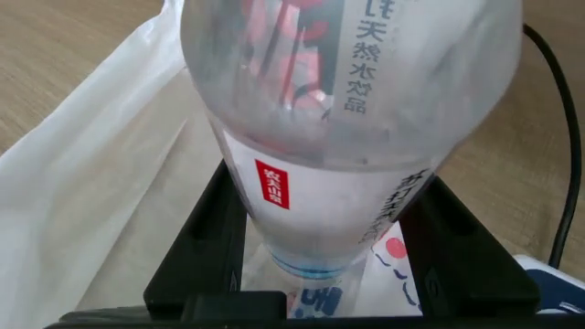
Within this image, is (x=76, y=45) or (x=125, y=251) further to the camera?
(x=76, y=45)

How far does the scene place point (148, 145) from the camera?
0.227 m

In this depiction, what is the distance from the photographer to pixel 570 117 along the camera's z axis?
8.59 inches

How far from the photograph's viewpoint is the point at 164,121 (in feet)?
0.762

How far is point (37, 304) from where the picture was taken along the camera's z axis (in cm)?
18.6

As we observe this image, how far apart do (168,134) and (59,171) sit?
0.244 ft

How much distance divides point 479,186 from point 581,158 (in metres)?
0.072

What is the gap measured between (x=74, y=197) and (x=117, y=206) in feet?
0.089

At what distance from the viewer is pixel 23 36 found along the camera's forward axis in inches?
13.16

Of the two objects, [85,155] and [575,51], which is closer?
[85,155]

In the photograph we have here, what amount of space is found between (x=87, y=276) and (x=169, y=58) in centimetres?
16.6

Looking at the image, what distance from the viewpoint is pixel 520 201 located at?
0.202 metres

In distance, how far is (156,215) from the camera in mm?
217

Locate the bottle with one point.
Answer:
(347, 119)

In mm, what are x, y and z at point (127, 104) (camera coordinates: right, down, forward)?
(-117, -42, 211)

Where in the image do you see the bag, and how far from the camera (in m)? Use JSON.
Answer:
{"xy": [91, 183], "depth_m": 0.210}

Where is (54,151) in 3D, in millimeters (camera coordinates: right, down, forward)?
(-152, -8, 189)

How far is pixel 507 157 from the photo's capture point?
217 millimetres
